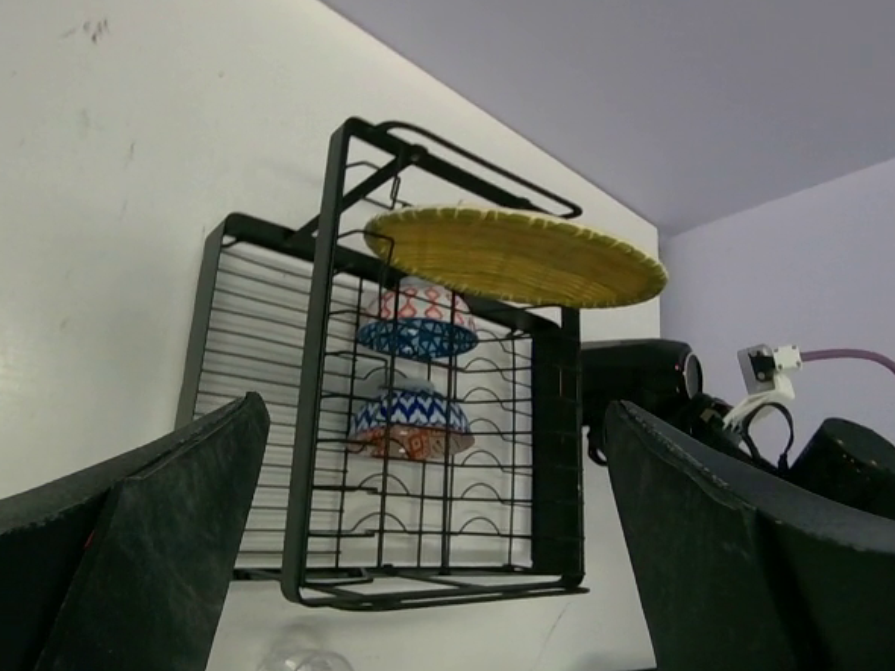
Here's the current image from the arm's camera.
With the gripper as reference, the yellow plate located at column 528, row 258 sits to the right.
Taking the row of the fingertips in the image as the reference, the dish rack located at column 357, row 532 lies below it.
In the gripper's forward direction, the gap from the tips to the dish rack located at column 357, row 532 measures 13.3 centimetres.
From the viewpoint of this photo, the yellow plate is 38.1 centimetres away.
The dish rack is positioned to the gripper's left.
